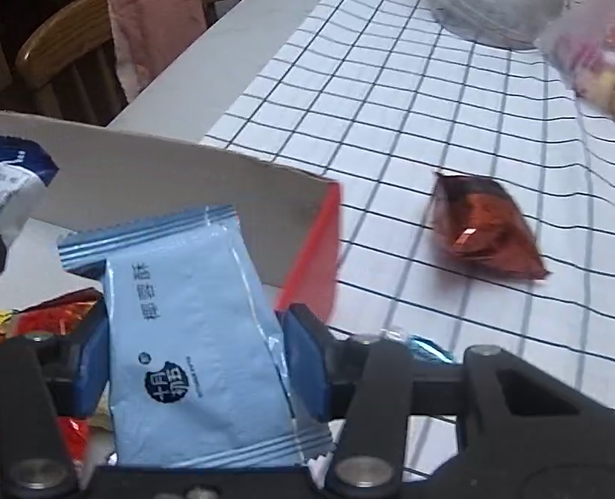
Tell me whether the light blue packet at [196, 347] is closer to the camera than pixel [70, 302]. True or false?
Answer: True
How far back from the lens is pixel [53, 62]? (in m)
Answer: Approximately 0.679 m
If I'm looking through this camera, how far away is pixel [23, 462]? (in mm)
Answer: Approximately 55 mm
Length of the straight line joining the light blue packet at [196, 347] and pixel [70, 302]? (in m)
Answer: Approximately 0.196 m
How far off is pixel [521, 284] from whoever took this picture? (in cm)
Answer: Approximately 38.9 cm
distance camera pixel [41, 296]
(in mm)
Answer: Approximately 379 mm
